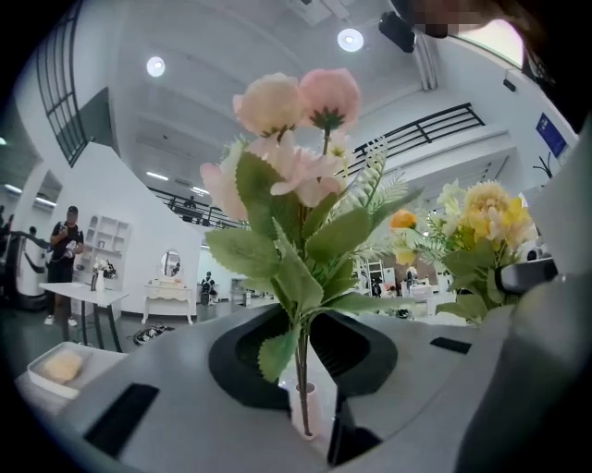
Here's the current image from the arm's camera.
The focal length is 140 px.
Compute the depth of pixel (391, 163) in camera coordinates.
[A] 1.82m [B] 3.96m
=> A
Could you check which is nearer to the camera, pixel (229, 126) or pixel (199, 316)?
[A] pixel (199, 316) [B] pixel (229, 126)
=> A
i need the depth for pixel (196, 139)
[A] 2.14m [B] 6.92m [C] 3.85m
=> C
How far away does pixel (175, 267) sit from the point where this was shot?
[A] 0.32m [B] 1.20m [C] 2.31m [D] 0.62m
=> C
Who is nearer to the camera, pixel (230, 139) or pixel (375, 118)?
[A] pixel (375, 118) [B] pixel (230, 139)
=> A
